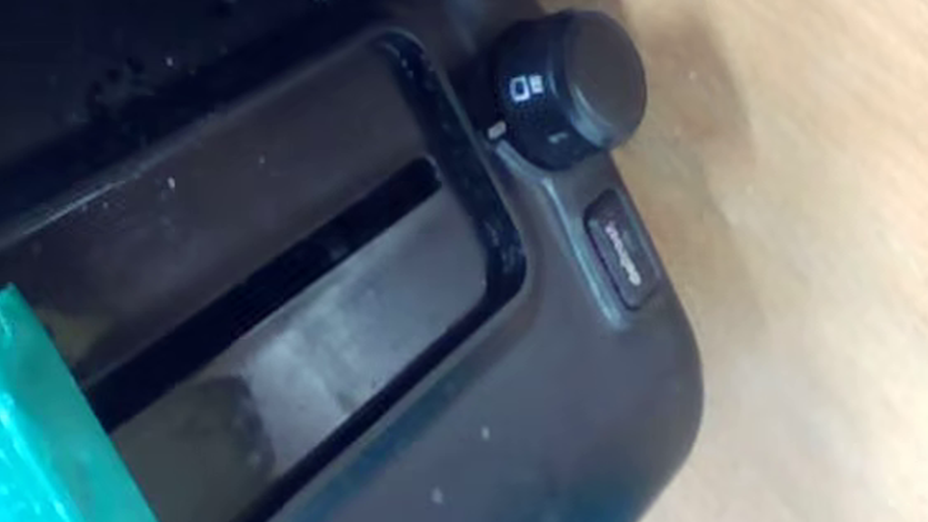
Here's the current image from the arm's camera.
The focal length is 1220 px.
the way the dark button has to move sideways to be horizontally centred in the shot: left.
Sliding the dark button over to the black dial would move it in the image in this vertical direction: up.
